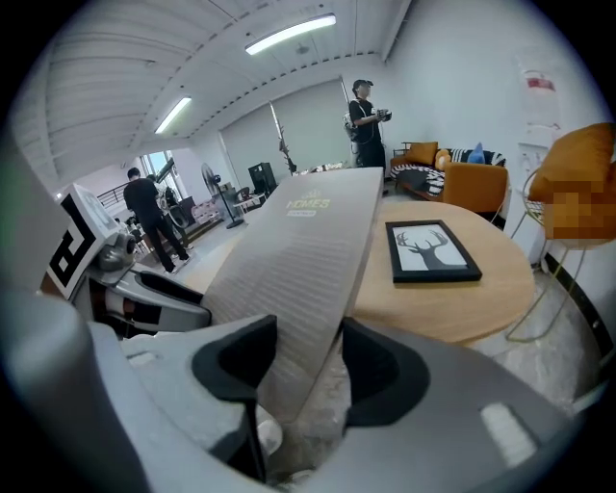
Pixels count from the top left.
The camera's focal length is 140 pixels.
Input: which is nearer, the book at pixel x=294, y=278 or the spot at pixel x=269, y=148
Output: The book at pixel x=294, y=278 is closer to the camera.
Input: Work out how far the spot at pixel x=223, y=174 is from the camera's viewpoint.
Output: That's 13.0 feet.
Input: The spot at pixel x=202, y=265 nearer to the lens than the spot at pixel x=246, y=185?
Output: Yes.
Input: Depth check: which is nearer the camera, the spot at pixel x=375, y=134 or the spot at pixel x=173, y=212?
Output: The spot at pixel x=375, y=134, by the look of it.
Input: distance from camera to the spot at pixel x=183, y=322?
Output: It's roughly 0.3 feet from the lens.
